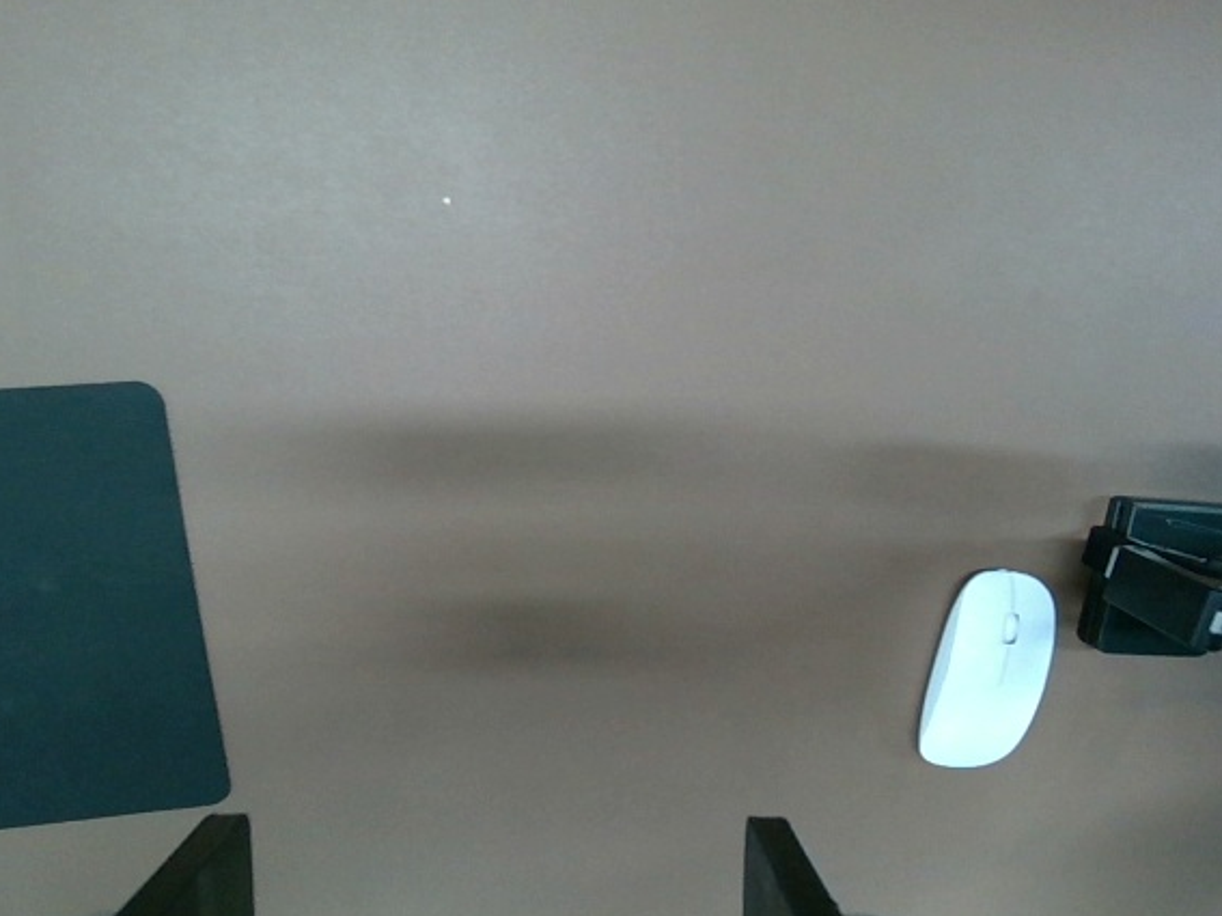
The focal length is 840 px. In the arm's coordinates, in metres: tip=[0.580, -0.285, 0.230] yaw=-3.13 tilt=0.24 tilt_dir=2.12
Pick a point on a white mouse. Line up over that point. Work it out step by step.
White mouse: at (988, 677)
Going straight down, the gripper lands at: (464, 509)
Error right in the image ~ 0.272 m
Error up in the image ~ -0.107 m
Image right, in the arm's axes = (cos(yaw), sin(yaw)) = (cos(-3.13), sin(-3.13)) = (-1.000, -0.012)
Image up, in the arm's axes = (-sin(yaw), cos(yaw)) = (0.012, -1.000)
Move = error right * image right + error up * image up = 0.272 * (-1.000, -0.012) + (-0.107) * (0.012, -1.000) = (-0.273, 0.104) m
Goal = tip + move = (0.580, -0.285) + (-0.273, 0.104) = (0.307, -0.181) m
Length of the move = sqrt((-0.273)**2 + 0.104**2) = 0.292 m
Lined up before moving (within 0.02 m)? 0.292 >= 0.02, so no
